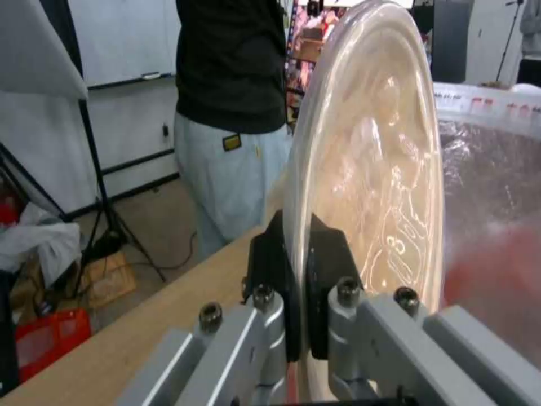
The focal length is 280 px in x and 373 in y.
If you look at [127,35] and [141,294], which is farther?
[127,35]

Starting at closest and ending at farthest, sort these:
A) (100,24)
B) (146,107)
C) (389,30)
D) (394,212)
(389,30), (394,212), (100,24), (146,107)

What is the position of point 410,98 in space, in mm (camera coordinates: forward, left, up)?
(208, -107, 61)

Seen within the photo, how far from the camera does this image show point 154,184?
97.84 inches

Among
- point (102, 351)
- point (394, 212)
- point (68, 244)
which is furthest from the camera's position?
point (68, 244)

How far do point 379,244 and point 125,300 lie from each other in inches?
62.31

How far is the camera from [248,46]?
672 millimetres

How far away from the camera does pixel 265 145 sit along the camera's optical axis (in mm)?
753

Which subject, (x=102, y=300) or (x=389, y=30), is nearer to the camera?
(x=389, y=30)

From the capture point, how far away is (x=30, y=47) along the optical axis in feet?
3.41

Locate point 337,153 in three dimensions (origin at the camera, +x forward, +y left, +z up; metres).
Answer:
(0.182, -0.045, 0.026)

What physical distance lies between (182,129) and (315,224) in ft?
2.33

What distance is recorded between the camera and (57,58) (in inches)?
41.16

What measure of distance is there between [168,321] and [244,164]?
36.8 cm

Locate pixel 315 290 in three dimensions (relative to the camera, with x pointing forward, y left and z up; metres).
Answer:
(0.100, -0.017, -0.023)

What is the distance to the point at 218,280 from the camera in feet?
1.83

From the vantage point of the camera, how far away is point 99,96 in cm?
204.0

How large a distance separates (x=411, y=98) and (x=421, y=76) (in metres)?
0.01

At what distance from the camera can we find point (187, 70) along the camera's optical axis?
703 mm

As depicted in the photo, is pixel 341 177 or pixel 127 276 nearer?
pixel 341 177

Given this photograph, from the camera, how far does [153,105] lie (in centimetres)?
230.7

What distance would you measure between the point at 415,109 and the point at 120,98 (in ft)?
7.81

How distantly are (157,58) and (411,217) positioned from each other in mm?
2300
